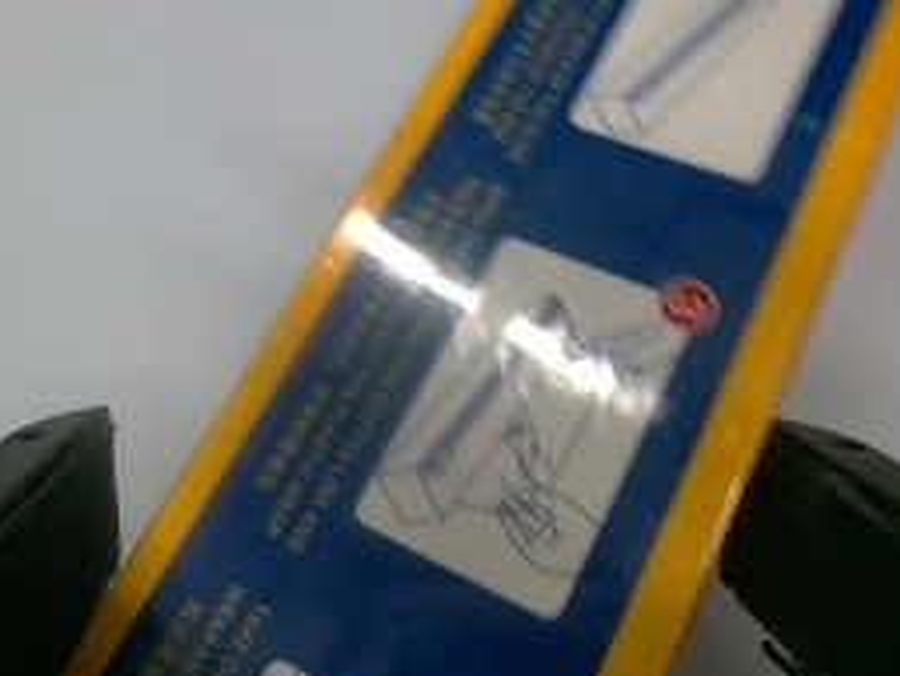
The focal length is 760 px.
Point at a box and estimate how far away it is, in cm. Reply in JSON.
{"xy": [379, 646], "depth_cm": 7.7}
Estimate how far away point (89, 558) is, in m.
0.085
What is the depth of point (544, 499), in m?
0.092
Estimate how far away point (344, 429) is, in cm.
9.2
